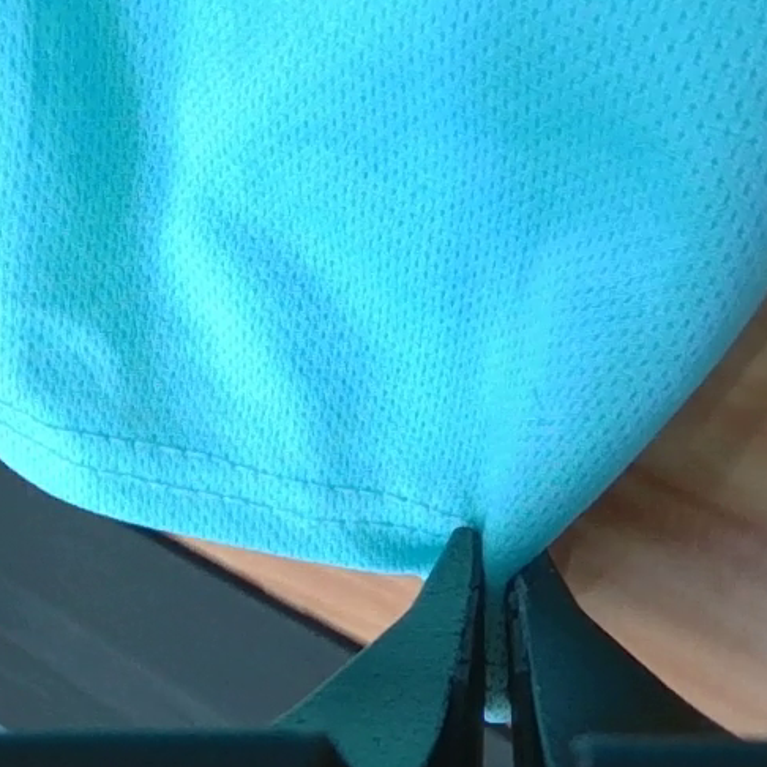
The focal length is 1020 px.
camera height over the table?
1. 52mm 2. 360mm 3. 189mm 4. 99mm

4. 99mm

